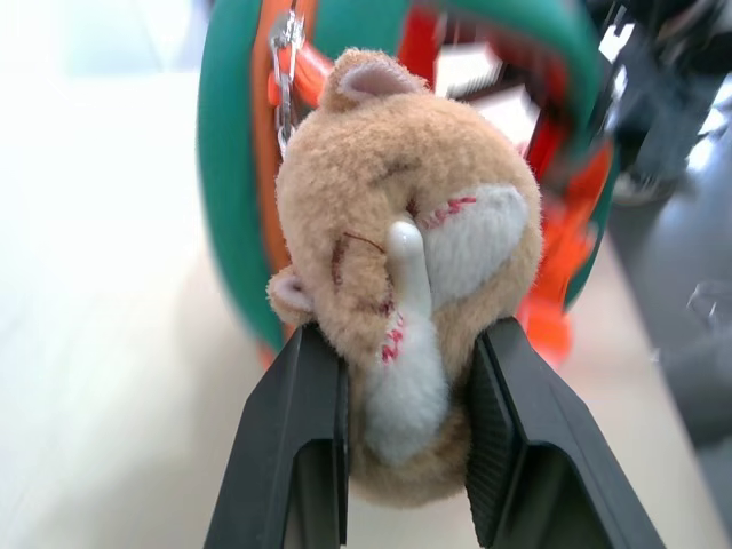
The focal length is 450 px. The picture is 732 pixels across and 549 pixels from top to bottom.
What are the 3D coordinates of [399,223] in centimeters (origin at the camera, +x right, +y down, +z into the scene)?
(0.5, -0.8, 7.1)

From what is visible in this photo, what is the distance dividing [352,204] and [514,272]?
30 mm

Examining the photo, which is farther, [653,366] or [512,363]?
[653,366]

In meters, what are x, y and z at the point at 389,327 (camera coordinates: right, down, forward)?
(0.004, 0.008, 0.070)

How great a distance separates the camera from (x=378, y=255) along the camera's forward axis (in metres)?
0.070

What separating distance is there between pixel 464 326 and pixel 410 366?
0.011 m

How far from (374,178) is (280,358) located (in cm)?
3.2

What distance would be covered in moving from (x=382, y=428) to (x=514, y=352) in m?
0.024

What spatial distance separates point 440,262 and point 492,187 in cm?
1.6

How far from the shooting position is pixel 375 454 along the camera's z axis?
73mm

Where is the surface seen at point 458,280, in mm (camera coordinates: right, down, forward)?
(15, 1, 72)

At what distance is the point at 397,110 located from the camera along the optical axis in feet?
0.246

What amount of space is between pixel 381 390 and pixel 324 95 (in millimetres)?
52

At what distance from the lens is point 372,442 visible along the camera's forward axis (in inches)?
2.87

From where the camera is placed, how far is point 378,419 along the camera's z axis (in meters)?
0.072

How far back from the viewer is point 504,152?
78 millimetres

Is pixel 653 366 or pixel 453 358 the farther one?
pixel 653 366

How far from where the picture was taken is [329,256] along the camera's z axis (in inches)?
2.84

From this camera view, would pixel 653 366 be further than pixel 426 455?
Yes

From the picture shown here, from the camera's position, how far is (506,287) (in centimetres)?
7.6

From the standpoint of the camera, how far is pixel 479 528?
0.071m
